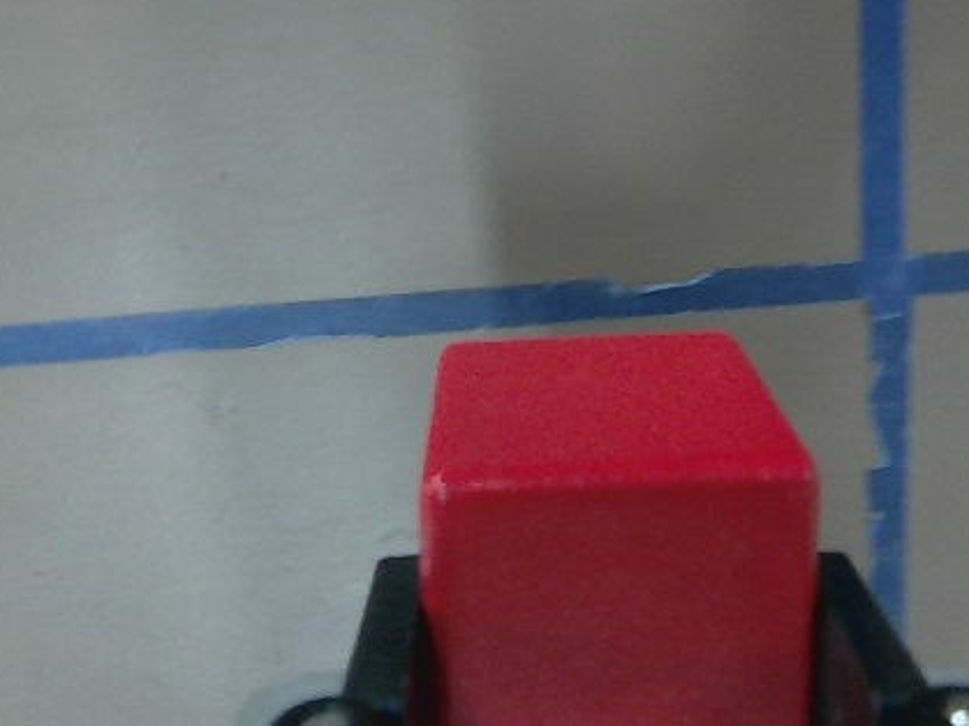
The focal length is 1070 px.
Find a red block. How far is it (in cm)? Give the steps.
Position in the image: (620, 491)
Edge pixels: (422, 557), (815, 557)
Span in pixels = 815 - 422 = 393 px
Physical span ≈ 4.9 cm
Depth = focal length · physical span / span in pixels = 1070 · 4.9 / 393 = 13.3 cm
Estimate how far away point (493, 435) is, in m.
0.144
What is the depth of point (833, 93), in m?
0.241
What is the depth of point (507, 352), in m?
0.173
